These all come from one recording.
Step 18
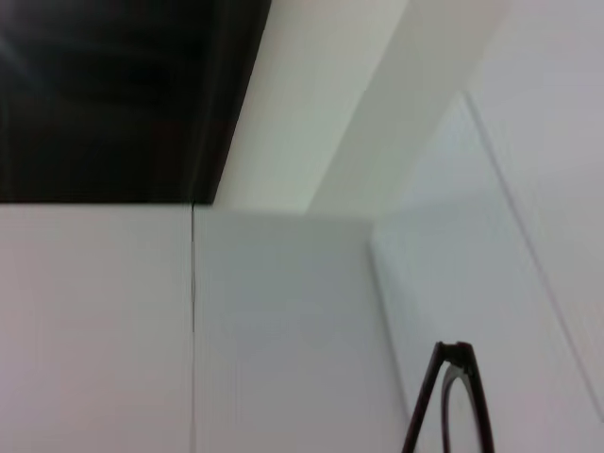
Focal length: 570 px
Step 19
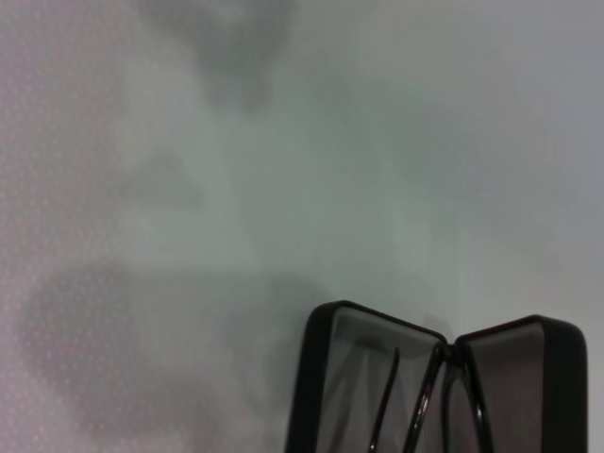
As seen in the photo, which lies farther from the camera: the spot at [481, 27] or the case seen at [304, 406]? spot at [481, 27]
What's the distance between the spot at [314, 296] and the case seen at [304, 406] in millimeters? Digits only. 37
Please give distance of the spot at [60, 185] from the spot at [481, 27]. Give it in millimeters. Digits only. 233
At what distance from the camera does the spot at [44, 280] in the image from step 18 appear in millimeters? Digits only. 848
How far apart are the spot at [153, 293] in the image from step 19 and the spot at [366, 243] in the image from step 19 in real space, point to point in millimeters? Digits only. 89
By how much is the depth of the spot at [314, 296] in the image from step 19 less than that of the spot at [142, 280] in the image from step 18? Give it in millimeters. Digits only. 692
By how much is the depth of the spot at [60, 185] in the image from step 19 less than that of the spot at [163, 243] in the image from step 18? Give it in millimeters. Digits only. 778
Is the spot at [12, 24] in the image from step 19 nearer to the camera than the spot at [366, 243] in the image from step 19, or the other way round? spot at [12, 24] in the image from step 19
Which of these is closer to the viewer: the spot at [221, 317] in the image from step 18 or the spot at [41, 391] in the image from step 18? spot at [41, 391] in the image from step 18
